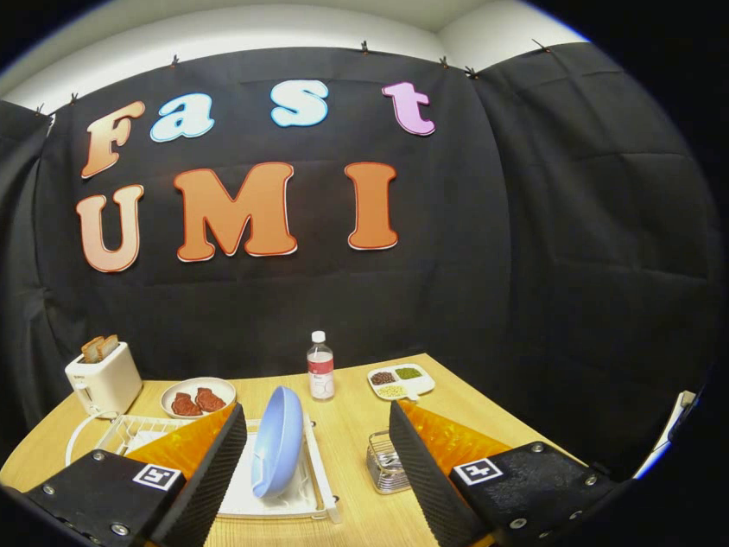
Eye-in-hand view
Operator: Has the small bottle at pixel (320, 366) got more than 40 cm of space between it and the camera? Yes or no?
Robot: yes
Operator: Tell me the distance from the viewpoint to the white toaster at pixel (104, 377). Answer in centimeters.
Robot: 34.9 cm
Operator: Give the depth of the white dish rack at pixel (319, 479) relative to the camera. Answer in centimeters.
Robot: 22.9 cm
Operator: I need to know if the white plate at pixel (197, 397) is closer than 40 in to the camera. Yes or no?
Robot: yes
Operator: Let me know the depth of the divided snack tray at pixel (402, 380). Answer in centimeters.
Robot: 63.3 cm
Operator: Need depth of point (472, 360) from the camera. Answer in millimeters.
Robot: 941 mm
